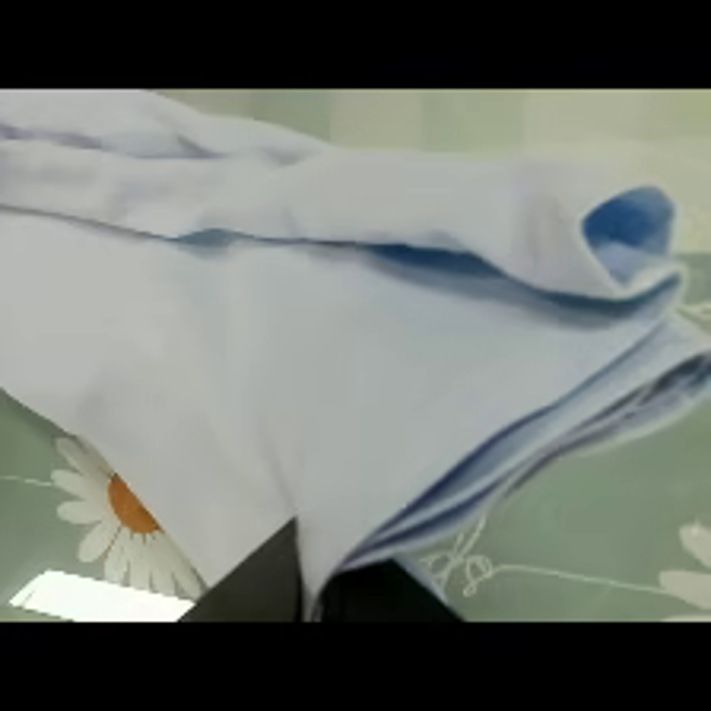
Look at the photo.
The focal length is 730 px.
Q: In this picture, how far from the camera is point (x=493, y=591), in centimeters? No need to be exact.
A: 32 centimeters
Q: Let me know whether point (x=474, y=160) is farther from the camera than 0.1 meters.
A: yes
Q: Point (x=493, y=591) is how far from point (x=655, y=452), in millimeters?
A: 91 millimeters
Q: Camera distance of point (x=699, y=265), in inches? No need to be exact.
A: 10 inches
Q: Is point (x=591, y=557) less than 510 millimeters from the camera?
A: yes
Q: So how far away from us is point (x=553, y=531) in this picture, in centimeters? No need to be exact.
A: 31 centimeters
